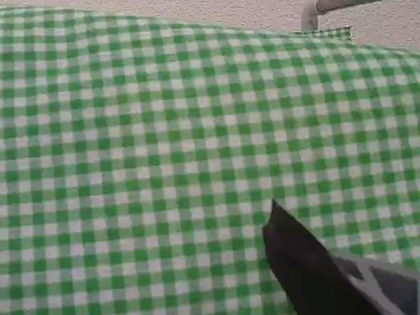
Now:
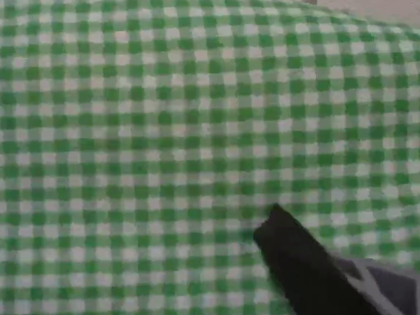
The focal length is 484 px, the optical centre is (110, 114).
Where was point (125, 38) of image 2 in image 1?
[200, 88]
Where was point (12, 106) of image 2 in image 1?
[105, 155]
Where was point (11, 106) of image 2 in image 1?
[104, 155]
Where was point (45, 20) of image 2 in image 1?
[127, 76]
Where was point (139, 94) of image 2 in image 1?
[218, 136]
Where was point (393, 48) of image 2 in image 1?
out of view
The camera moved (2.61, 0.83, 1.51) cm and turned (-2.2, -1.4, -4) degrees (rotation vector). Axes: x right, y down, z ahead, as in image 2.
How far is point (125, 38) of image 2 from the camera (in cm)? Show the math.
In image 1: (200, 88)
Lens distortion: small
Without the rotation = (200, 88) rotated by (2.2, 1.4, 4) degrees = (215, 76)
Shift in x = 215 - 125 = 90 px
Pixels from centre = 215 - 110 = 105 px
Depth = (focal length * move right - pixels from centre * move ahead) / shift = (484 * 2.61 - 105 * 1.51) / 90 = (1263.24 - 158.55) / 90 = 1104.69 / 90 = 12.3 cm
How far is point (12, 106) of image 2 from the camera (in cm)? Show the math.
In image 1: (105, 155)
Lens distortion: small
Without the rotation = (105, 155) rotated by (2.2, 1.4, 4) degrees = (115, 136)
Shift in x = 115 - 12 = 103 px
Pixels from centre = 115 - 110 = 5 px
Depth = (focal length * move right - pixels from centre * move ahead) / shift = (484 * 2.61 - 5 * 1.51) / 103 = (1263.24 - 7.55) / 103 = 1255.69 / 103 = 12.2 cm
